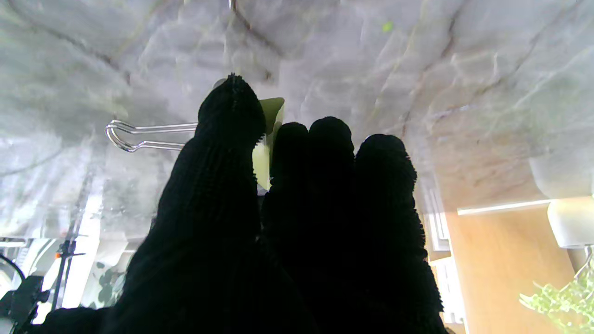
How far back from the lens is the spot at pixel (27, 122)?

It's about 6.1 inches away.

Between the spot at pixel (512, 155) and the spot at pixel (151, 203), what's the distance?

That's roughly 17.0 inches.

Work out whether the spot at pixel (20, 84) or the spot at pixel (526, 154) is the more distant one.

That's the spot at pixel (526, 154).

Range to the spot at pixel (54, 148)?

Estimated at 7.5 inches.

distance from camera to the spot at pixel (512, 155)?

The depth is 8.9 inches.

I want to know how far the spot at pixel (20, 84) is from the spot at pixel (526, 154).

14.2 inches

